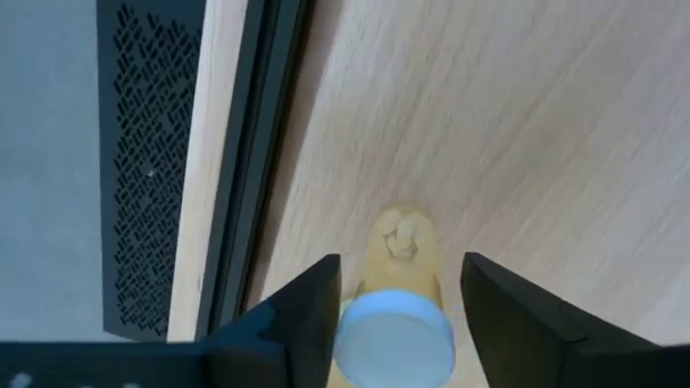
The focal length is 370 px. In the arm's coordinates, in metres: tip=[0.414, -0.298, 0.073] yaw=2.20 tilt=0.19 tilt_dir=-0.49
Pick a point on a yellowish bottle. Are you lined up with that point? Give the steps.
Yellowish bottle: pixel (395, 324)
Where the gripper would land: (402, 267)
Error right in the picture ~ 0.002 m
Error up in the picture ~ 0.007 m (measured parallel to the ground, though from here the point appears below the landing spot)
Picture right, in the arm's axes = (cos(yaw), sin(yaw)) = (cos(2.20), sin(2.20)) = (-0.589, 0.808)
Picture up, in the arm's axes = (-sin(yaw), cos(yaw)) = (-0.808, -0.589)
Move = error right * picture right + error up * picture up = 0.002 * (-0.589, 0.808) + 0.007 * (-0.808, -0.589) = (-0.007, -0.003) m
Target = tip + move = (0.414, -0.298) + (-0.007, -0.003) = (0.407, -0.301) m
Length of the move = sqrt((-0.007)**2 + (-0.003)**2) = 0.008 m
Lined up (within 0.02 m)? 0.008 < 0.02, so yes
